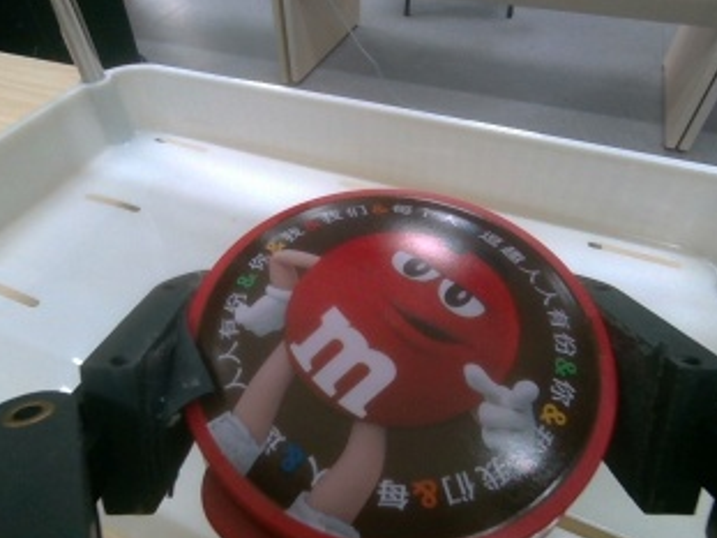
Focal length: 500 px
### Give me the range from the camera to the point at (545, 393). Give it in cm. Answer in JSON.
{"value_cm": 7.5}

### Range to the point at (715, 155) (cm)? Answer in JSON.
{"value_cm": 151.1}

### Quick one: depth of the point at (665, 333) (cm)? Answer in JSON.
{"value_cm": 7.8}

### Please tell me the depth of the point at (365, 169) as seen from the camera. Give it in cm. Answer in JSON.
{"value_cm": 25.3}

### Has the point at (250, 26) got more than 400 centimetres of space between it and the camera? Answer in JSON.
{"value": false}

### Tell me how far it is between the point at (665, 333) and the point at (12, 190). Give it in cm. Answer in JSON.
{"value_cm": 26.5}

